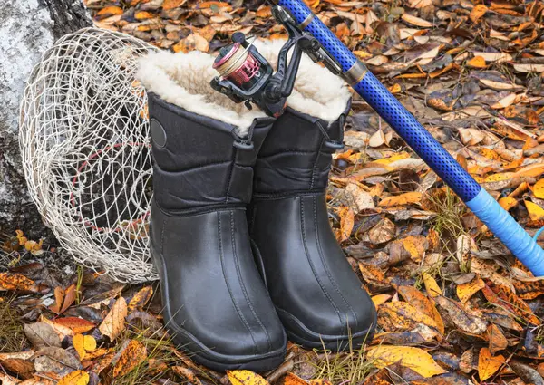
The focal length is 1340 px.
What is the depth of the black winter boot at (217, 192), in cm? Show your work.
Edges: (193, 52), (214, 368)
True size ~ 32.6 cm
Apparent size = sqrt((214 - 193)**2 + (368 - 52)**2) = 317 px
Depth = focal length * true size / apparent size = 1340 * 32.6 / 317 = 137.8 cm
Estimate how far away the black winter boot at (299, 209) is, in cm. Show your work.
Edges: (289, 101), (319, 348)
True size ~ 26.0 cm
Apparent size = sqrt((319 - 289)**2 + (348 - 101)**2) = 249 px
Depth = focal length * true size / apparent size = 1340 * 26.0 / 249 = 139.9 cm
